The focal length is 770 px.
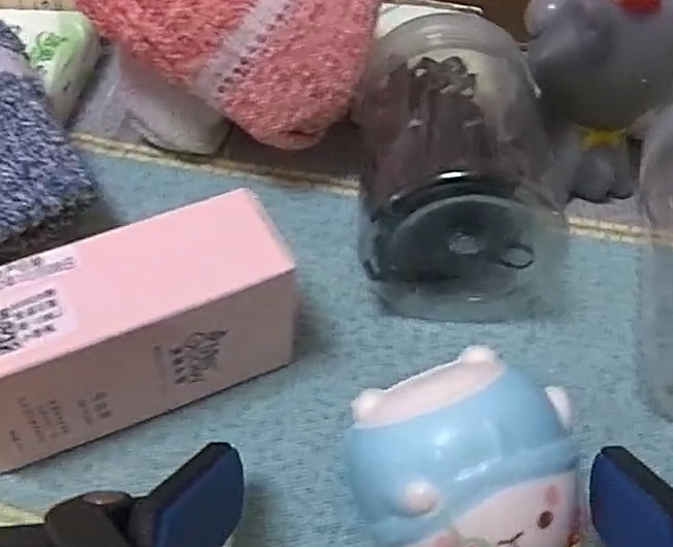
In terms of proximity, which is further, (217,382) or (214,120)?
(214,120)

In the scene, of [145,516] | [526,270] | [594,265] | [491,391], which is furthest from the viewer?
[594,265]

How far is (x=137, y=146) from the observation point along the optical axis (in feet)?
0.810

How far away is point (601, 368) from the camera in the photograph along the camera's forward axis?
20.2 cm

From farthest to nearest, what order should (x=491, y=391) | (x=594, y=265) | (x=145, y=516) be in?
(x=594, y=265) → (x=491, y=391) → (x=145, y=516)

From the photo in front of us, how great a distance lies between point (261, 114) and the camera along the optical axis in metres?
0.213

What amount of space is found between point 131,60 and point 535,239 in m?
0.133

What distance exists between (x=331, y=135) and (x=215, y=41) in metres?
0.064

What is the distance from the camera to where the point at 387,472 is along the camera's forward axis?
0.451 feet

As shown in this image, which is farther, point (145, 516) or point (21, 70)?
point (21, 70)

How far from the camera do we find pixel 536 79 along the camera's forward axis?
21.7 centimetres

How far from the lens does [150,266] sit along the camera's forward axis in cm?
16.4

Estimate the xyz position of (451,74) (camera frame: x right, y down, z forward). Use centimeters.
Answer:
(3.1, -5.6, 20.9)

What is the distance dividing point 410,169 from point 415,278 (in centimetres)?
2.9

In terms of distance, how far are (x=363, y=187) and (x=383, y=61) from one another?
43mm

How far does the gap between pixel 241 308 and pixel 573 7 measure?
0.421ft

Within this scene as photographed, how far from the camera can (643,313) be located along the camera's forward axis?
0.655 feet

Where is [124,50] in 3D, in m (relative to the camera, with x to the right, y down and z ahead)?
(-0.063, -0.065, 0.215)

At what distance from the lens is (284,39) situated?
0.206 meters

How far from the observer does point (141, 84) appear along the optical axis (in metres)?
0.228

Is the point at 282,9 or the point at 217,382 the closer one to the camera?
the point at 217,382

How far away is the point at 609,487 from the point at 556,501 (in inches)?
0.48

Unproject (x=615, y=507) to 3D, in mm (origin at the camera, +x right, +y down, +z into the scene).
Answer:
(49, 42, 125)
